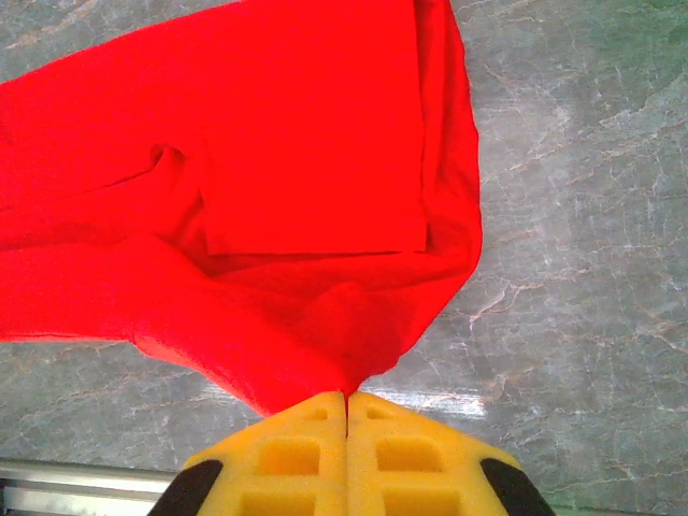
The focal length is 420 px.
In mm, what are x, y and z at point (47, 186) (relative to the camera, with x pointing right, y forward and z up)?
(-254, 352, 57)

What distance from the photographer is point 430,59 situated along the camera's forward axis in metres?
0.298

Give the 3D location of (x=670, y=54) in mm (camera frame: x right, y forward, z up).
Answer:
(220, 285, 137)

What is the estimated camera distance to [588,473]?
12.10 inches

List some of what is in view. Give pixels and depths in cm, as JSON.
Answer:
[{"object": "t-shirt", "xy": [269, 183], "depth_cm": 32.0}]

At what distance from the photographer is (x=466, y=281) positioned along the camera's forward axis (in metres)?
0.301

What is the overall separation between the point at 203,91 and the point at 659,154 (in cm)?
33.6

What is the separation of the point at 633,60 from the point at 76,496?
58.9cm

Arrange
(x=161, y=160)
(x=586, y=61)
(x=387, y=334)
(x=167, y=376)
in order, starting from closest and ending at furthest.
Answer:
(x=387, y=334), (x=586, y=61), (x=161, y=160), (x=167, y=376)

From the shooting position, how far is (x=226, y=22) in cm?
32.1

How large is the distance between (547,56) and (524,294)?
172 mm

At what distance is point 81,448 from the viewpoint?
38.8 centimetres

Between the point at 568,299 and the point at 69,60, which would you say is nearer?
the point at 568,299

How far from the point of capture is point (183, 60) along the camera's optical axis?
326 millimetres

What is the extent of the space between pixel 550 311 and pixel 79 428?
16.72 inches

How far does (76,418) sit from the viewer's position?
0.387 metres

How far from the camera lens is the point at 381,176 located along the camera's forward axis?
0.305 m
